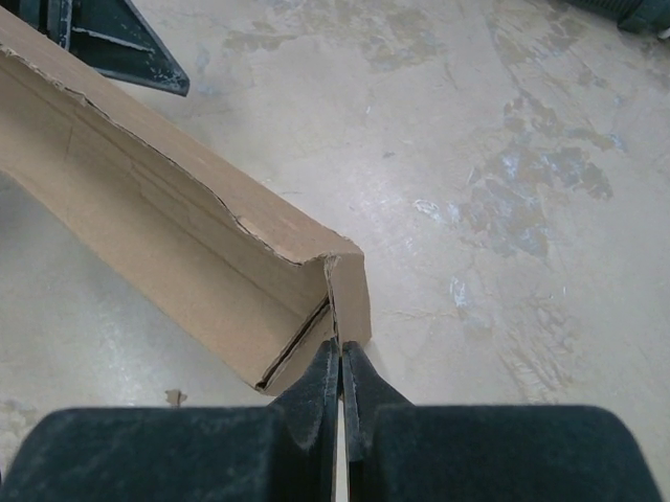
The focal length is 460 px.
Prompt: I need the actual distance from point (291, 218) to point (633, 27), not the on-screen one. Use centimetres. Reply in plain English.
Response: The distance from point (291, 218) to point (633, 27) is 47 cm.

Prompt: Tell me the distance from the camera to point (23, 128). Use centimetres. Reply in plain English.
Response: The z-distance from the camera to point (23, 128) is 21 cm.

Prompt: Between point (633, 27) and point (299, 336), which is further from where the shot was taken? Reply in plain English.
Response: Seen from the camera, of point (299, 336) and point (633, 27) the further one is point (633, 27).

Prompt: Depth ordering question: point (199, 25) in front of point (617, 310) relative to the camera?
Response: No.

Prompt: What is the depth value of point (455, 383) (centimetres)? Reply in plain English.
Response: The z-distance from the camera to point (455, 383) is 33 cm.

Prompt: how far away is point (199, 25) from point (23, 128)
Use centimetres. Reply in plain English.
Response: As the crow flies, point (23, 128) to point (199, 25) is 33 cm.

Prompt: How far into the scene is point (291, 218), counting from the camera (centimetres)? Reply in plain English.
Response: In camera coordinates, point (291, 218) has a depth of 16 cm.

